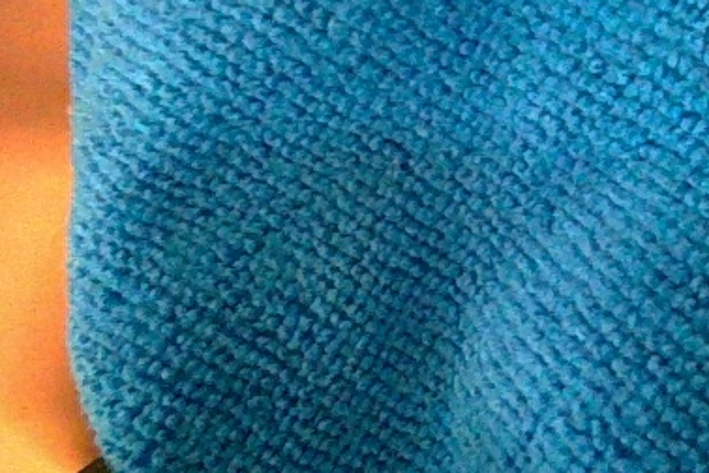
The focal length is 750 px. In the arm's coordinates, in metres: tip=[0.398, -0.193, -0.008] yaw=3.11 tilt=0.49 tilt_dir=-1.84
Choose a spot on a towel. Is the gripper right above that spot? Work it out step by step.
Towel: pixel (434, 235)
Spot straight below the gripper: (511, 411)
Offset right in the picture ≈ -0.013 m
Offset up in the picture ≈ 0.025 m
Picture right, in the arm's axes = (cos(yaw), sin(yaw)) = (cos(3.11), sin(3.11)) = (-1.000, 0.032)
Picture up, in the arm's axes = (-sin(yaw), cos(yaw)) = (-0.032, -1.000)
Move = offset right · picture right + offset up · picture up = -0.013 · (-1.000, 0.032) + 0.025 · (-0.032, -1.000) = (0.012, -0.025) m
Target = tip + move = (0.398, -0.193) + (0.012, -0.025) = (0.410, -0.218) m
Distance to move = √(0.012² + (-0.025)²) = 0.028 m
Lined up (within 0.02 m)? 0.028 ≥ 0.02, so no
